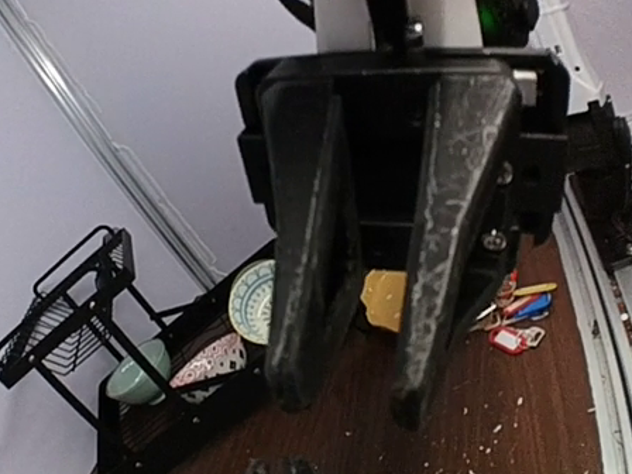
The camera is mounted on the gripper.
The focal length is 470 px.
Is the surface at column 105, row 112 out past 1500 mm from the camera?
Nope
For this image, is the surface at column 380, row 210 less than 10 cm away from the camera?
Nope
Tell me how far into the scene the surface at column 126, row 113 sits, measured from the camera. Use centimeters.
Roughly 84.3 cm
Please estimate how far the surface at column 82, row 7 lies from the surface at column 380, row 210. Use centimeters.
Roughly 83.4 cm
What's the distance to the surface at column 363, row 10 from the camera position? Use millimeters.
Roughly 124 mm
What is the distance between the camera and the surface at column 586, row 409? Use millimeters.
Roughly 339 mm
